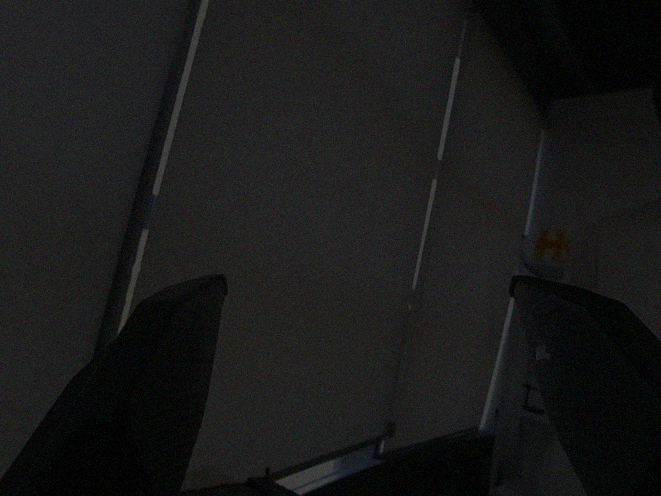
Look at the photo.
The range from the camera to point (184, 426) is eight centimetres.
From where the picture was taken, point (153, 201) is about eighty-six centimetres away.
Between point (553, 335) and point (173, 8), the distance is ninety-six centimetres.
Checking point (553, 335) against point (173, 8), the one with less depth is point (553, 335).
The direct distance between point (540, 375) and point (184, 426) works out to seven centimetres.
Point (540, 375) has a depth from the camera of nine centimetres.
